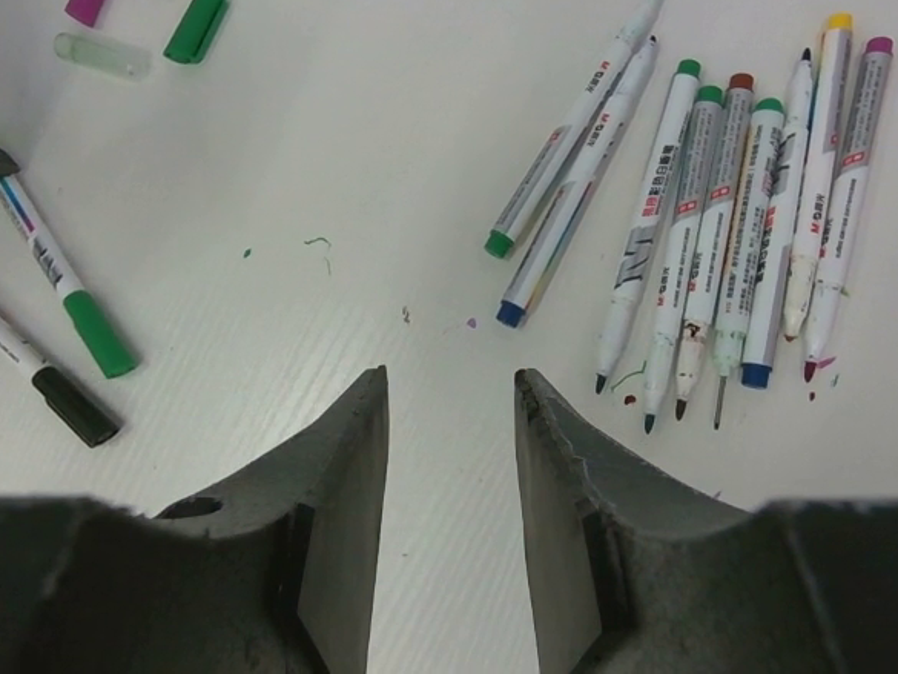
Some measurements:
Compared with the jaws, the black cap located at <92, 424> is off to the left.
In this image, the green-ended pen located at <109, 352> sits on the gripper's left.
